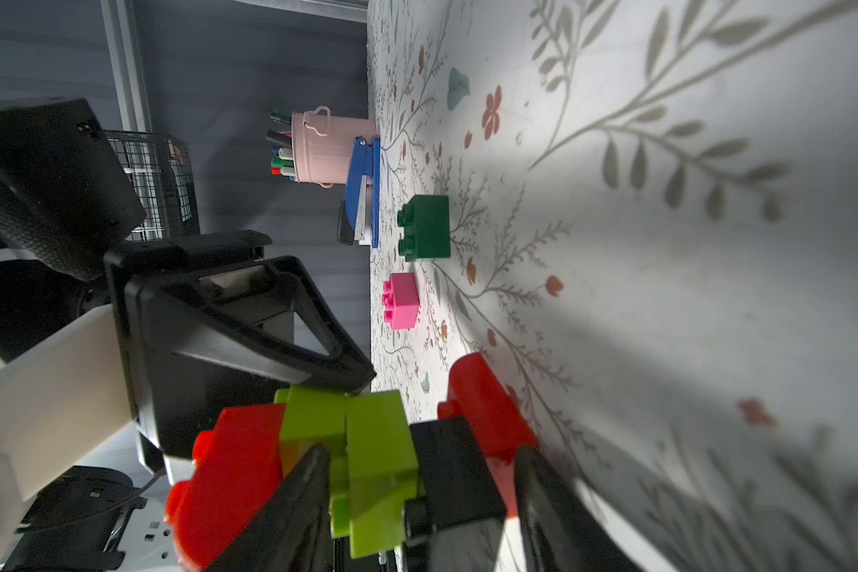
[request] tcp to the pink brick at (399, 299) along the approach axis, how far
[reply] ~14.9 cm
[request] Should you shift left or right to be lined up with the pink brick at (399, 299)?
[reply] left
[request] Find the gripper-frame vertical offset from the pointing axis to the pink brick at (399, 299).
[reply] down: 3.3 cm
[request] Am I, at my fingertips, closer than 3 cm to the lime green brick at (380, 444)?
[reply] yes
